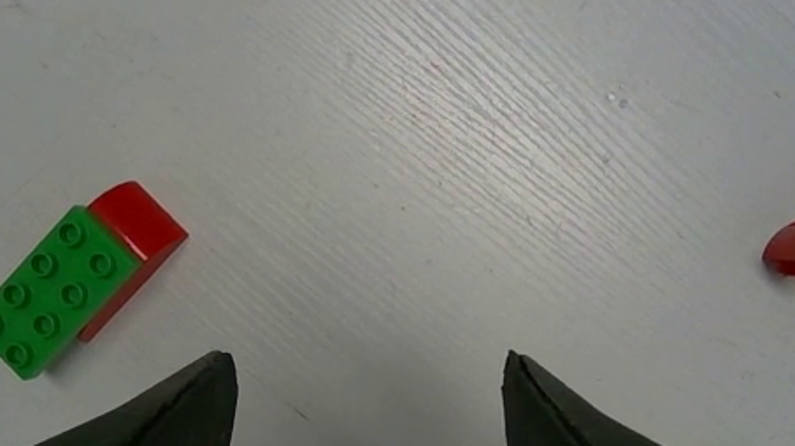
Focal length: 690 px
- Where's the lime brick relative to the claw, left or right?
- Left
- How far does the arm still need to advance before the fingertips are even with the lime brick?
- 0.087 m
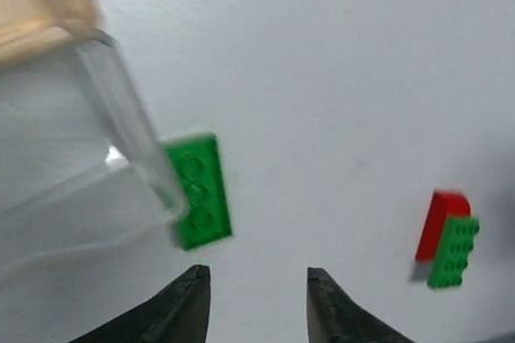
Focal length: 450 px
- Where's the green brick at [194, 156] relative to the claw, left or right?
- Left
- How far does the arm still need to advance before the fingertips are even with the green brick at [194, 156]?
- 0.109 m
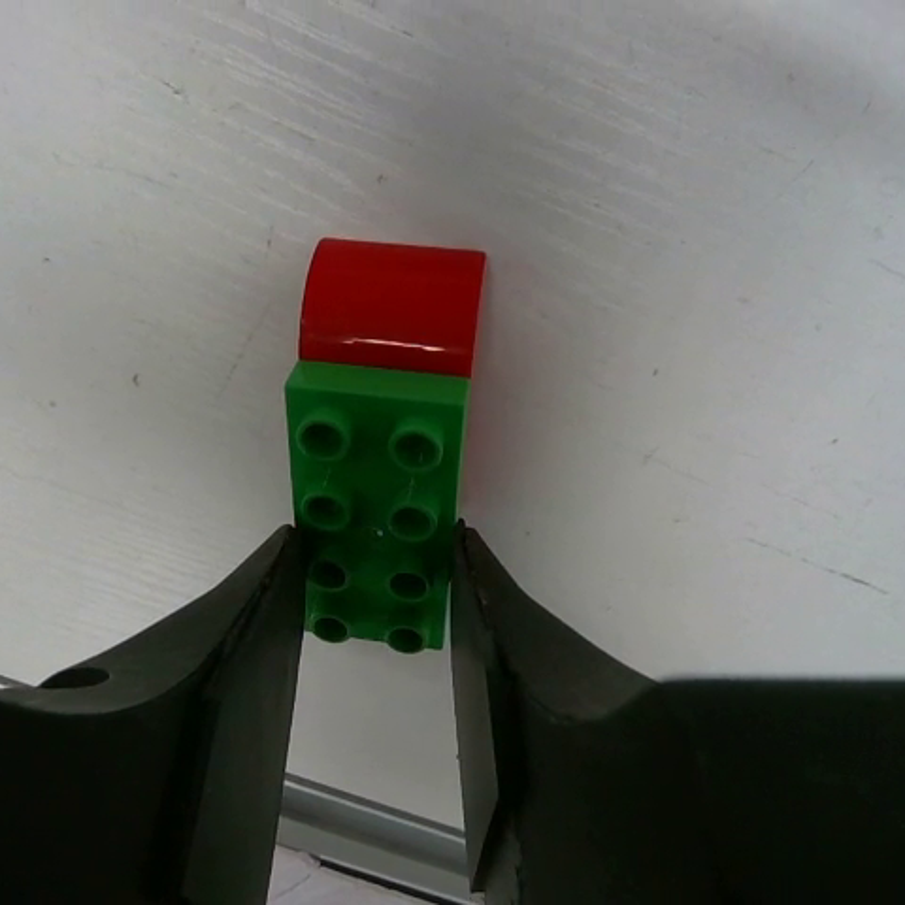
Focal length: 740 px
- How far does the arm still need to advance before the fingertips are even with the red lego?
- 0.017 m
